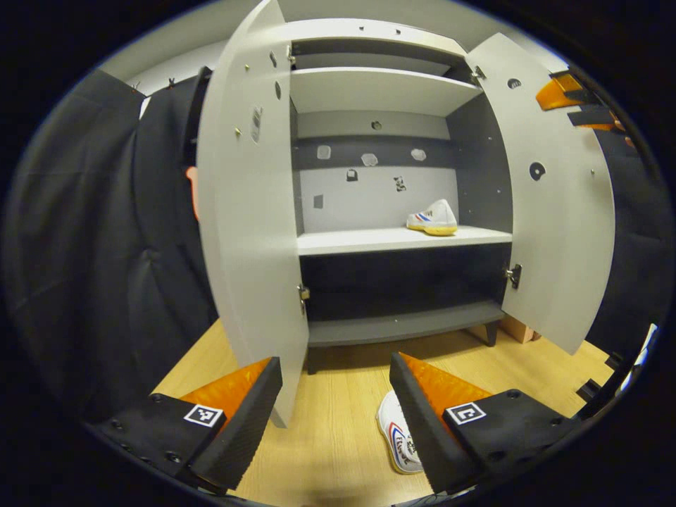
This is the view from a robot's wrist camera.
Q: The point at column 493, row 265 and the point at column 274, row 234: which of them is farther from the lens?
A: the point at column 493, row 265
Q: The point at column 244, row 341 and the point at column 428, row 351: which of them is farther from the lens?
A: the point at column 428, row 351
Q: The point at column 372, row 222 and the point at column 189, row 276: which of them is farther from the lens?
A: the point at column 189, row 276
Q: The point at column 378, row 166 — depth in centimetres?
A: 59.8 cm
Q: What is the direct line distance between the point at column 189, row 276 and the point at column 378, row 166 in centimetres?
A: 87.6 cm
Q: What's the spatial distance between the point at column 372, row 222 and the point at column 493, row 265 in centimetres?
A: 36.4 cm
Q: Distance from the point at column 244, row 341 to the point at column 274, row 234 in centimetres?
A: 15.8 cm
